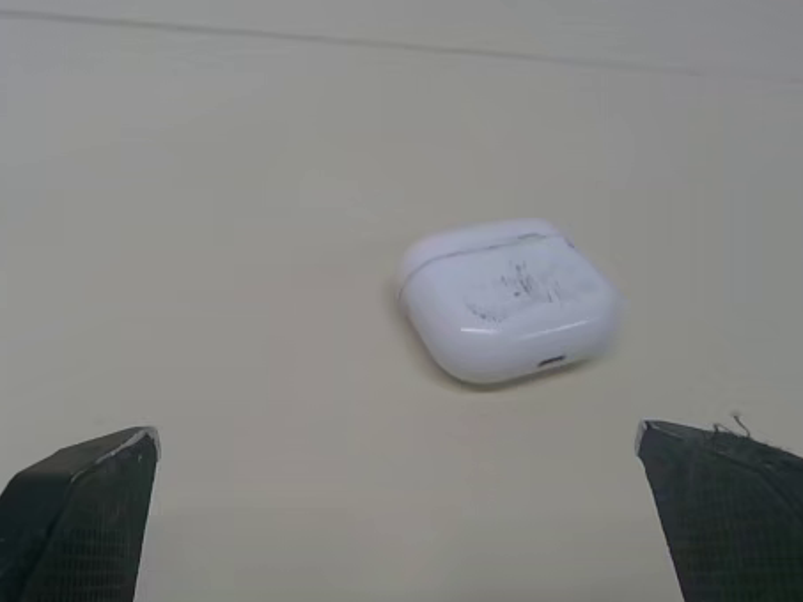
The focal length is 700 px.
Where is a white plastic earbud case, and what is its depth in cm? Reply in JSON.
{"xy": [502, 300], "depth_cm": 16.3}
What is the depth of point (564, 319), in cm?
16.3
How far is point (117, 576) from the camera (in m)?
0.08
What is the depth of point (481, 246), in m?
0.17
